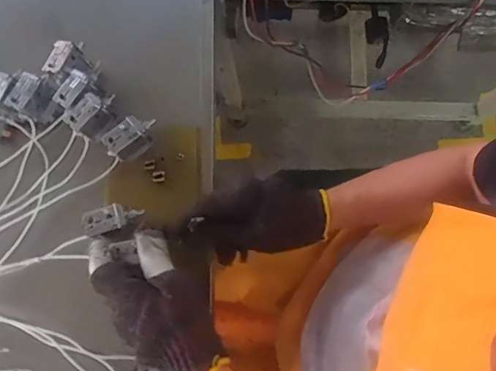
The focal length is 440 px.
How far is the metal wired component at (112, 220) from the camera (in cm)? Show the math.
Edges: (84, 230), (143, 210)
Physical size ≈ 5.9 cm
Apparent size = √((143 - 84)² + (230 - 210)²) = 62 px
Distance from the camera = focal length × physical size / apparent size = 440 × 5.9 / 62 = 41.9 cm
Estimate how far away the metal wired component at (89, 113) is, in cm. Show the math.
Edges: (63, 116), (115, 116)
Physical size ≈ 5.5 cm
Apparent size = 115 - 63 = 52 px
Distance from the camera = focal length × physical size / apparent size = 440 × 5.5 / 52 = 46.5 cm
